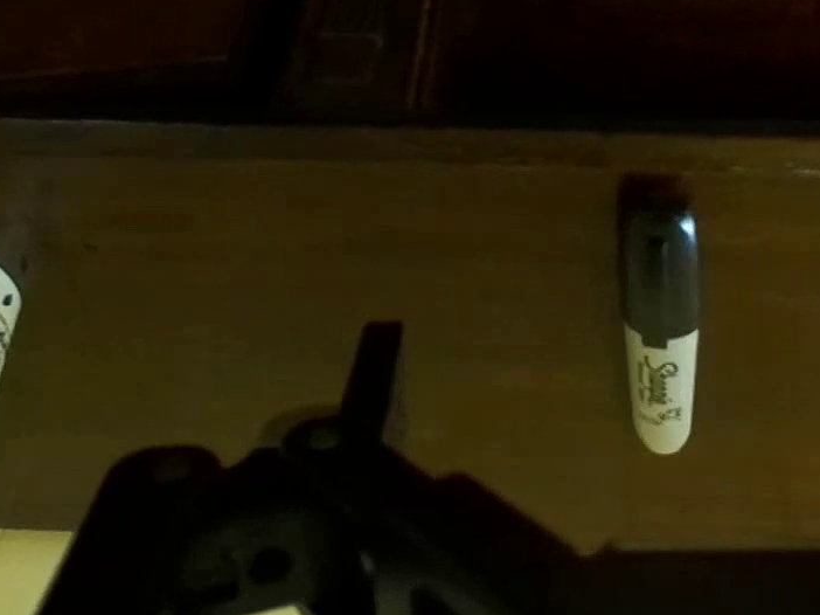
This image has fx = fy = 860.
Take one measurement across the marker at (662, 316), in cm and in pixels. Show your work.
True size: about 2.1 cm
Edges: (624, 316), (697, 316)
Apparent size = 697 - 624 = 73 px
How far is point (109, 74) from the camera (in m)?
0.234
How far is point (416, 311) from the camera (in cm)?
27.1
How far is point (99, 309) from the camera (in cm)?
27.9
